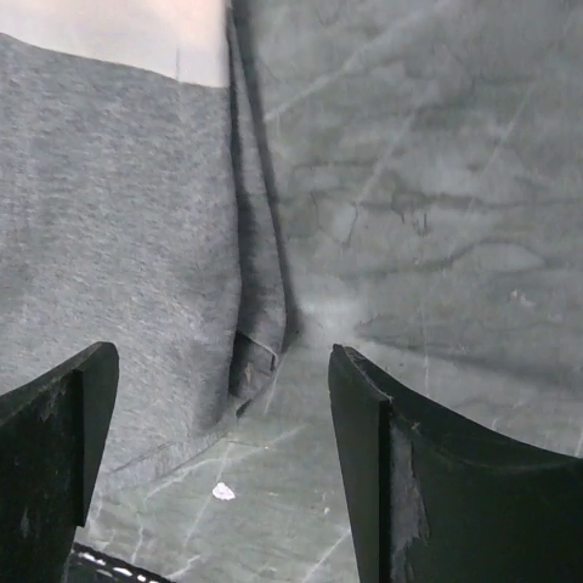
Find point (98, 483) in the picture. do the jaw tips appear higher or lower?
higher
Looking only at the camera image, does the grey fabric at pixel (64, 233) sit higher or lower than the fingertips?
higher
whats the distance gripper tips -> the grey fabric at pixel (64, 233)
8.1 cm
